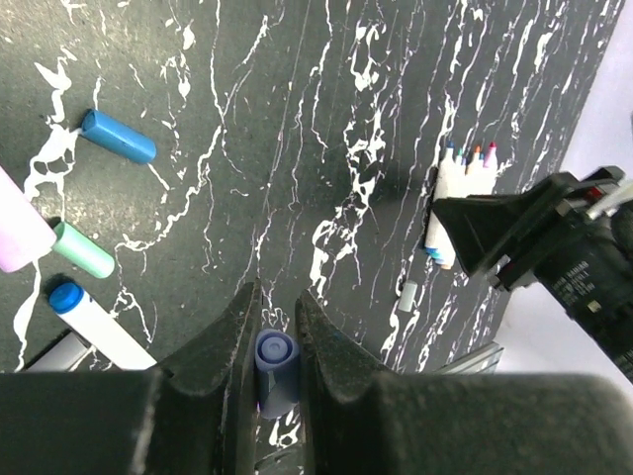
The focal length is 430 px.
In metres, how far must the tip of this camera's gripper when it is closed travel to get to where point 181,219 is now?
0.10

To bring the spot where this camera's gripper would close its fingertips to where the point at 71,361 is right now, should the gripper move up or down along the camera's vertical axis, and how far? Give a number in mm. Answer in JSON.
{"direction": "down", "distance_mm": 40}

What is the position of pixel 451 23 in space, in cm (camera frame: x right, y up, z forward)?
(10.5, 16.8, 34.3)

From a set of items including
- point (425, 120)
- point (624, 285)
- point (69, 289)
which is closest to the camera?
point (69, 289)

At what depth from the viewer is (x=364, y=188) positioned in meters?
0.33

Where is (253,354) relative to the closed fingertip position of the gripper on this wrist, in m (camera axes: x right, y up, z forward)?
(-0.001, -0.007, -0.049)

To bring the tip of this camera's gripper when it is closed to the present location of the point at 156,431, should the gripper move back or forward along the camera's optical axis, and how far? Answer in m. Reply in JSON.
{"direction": "back", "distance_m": 0.112}

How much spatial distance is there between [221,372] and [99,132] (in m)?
0.14

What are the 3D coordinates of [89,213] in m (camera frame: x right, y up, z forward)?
(-0.103, 0.011, 0.187)

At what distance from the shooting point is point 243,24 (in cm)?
21.2

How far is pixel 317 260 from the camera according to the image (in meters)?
0.32

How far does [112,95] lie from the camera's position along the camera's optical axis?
0.18m

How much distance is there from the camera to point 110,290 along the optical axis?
0.21m

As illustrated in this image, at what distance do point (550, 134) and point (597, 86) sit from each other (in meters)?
0.16

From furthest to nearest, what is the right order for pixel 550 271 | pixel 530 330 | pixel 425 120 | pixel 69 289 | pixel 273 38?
pixel 530 330, pixel 425 120, pixel 550 271, pixel 273 38, pixel 69 289

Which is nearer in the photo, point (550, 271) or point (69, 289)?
point (69, 289)

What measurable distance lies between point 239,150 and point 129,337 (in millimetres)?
116

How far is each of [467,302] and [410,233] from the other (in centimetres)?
23.5

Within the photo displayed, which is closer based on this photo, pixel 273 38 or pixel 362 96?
pixel 273 38

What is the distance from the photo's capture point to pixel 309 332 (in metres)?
0.10

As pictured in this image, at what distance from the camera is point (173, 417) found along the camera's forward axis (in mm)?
41

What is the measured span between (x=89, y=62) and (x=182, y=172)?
0.215 feet

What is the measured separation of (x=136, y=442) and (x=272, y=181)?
23.6 centimetres

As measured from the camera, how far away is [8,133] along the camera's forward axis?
154mm

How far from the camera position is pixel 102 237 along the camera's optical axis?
0.637 ft

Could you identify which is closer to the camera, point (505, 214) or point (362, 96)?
point (362, 96)

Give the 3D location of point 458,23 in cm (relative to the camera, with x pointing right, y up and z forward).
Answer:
(11.3, 17.2, 35.1)
